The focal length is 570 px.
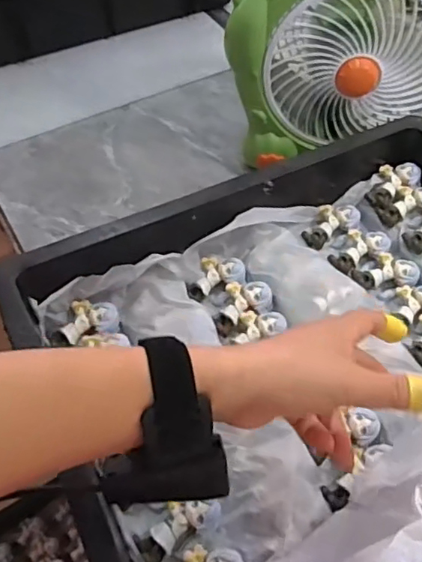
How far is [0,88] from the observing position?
0.773 m

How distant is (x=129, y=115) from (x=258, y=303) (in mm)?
324

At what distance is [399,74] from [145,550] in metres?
0.547

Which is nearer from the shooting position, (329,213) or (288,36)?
(288,36)

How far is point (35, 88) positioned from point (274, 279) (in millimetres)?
486

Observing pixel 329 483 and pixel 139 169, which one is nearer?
pixel 329 483

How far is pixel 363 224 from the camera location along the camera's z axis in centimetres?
57.5

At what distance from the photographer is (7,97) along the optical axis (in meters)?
0.780

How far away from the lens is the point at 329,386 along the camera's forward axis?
0.300m

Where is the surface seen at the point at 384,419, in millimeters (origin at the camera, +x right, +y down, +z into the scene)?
(137, 108, 453)

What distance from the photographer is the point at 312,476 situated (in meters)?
0.443

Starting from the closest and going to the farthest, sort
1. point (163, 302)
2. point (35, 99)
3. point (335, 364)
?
point (335, 364), point (163, 302), point (35, 99)

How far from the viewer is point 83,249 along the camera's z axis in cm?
46.2

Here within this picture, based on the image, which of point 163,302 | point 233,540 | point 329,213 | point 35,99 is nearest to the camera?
point 233,540

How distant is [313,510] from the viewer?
1.341 ft

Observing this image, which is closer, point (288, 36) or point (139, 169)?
point (288, 36)

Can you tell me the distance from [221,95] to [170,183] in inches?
6.72

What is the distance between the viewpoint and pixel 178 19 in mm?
824

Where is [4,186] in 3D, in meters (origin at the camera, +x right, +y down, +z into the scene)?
(-0.229, -0.107, 0.630)

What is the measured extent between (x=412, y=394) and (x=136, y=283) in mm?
274

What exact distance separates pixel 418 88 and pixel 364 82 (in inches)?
5.96

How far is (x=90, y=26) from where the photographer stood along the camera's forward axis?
0.756 meters

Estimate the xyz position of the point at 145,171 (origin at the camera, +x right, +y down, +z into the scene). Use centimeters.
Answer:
(-7.4, -12.4, 63.1)
